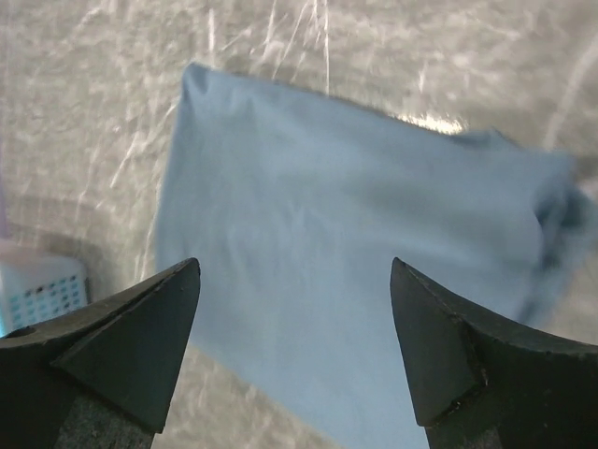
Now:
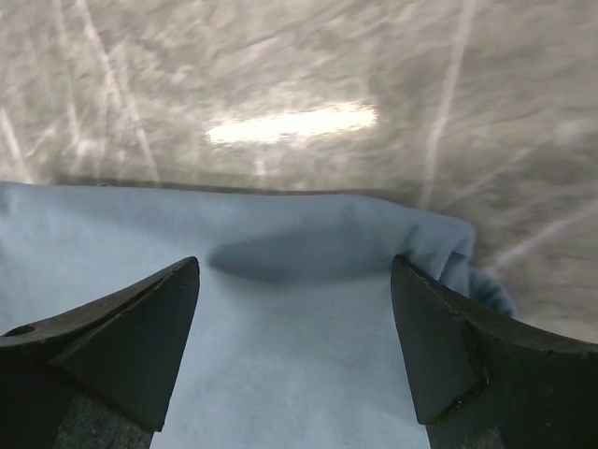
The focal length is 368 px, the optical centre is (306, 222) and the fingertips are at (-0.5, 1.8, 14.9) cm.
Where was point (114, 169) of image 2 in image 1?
[292, 67]
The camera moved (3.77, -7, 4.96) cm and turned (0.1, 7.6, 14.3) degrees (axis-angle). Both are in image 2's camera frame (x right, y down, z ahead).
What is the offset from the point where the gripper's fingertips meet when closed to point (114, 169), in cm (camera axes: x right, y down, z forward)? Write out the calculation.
In image 1: (292, 67)
Lens distortion: small
Corrected for the turn = (292, 67) rotated by (-0.1, -7.6, -14.3) degrees = (204, 79)
Shift in x = 204 - 114 = 90 px
Pixels from centre = 204 - 306 = -102 px
Depth = (focal length · move right - pixels from centre · move ahead) / shift = (368 · 3.77 - (-102) · 4.96) / 90 = (1387.36 - (-505.92)) / 90 = 1893.28 / 90 = 21.0 cm
Right of the camera = (x - centre x) · depth / focal length = (114 - 306) · 21.0 / 368 = -11.0 cm
Down from the camera = (y - centre y) · depth / focal length = (169 - 222) · 21.0 / 368 = -3.0 cm
Offset = (right, down, depth) - fingertips = (-11.0, -3.0, 21.0) - (-0.5, 1.8, 14.9) = (-10.5, -4.8, 6.1) cm
Between the fingers? no
